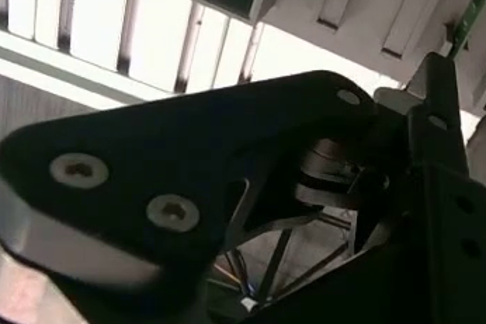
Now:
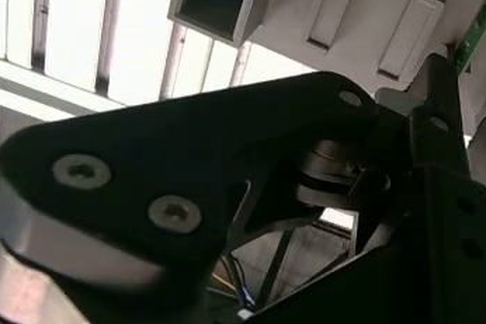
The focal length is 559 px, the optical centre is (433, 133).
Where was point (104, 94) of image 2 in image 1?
[125, 73]
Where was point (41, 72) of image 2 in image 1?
[67, 52]
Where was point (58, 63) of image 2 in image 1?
[82, 45]
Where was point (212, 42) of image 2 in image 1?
[228, 22]
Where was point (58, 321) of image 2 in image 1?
on the gripper
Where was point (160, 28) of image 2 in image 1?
[179, 10]
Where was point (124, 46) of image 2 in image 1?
[145, 28]
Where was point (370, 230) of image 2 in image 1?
on the gripper
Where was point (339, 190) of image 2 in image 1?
on the gripper
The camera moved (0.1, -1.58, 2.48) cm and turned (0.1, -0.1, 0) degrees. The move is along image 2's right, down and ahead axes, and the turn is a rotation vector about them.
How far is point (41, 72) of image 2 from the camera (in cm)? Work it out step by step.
Match in image 1: (67, 52)
Lens distortion: too large to triangulate
Depth: about 35.1 cm
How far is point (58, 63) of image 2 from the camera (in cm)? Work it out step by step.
Match in image 1: (82, 45)
Lens distortion: too large to triangulate
Depth: about 34.5 cm
